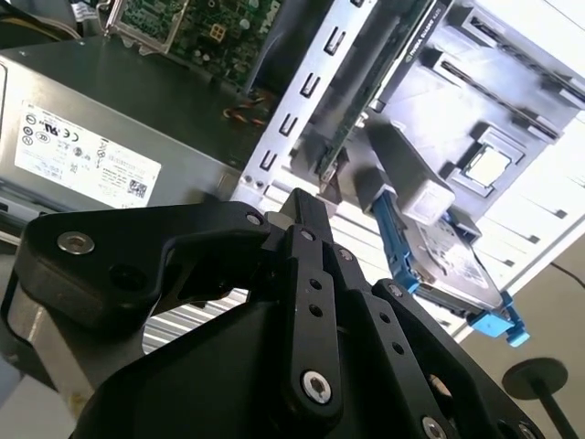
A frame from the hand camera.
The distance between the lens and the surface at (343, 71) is 33.0 centimetres.
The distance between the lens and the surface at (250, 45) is 30.6 centimetres.
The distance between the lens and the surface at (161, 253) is 8.0 centimetres.
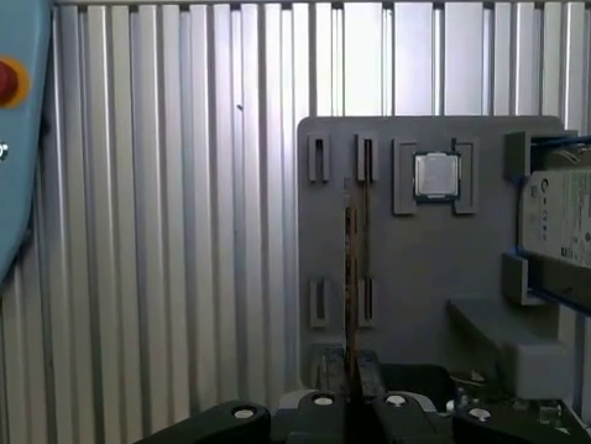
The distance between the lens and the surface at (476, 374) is 35.9 centimetres.
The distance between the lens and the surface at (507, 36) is 37.0 centimetres.
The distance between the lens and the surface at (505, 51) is 37.1 centimetres.
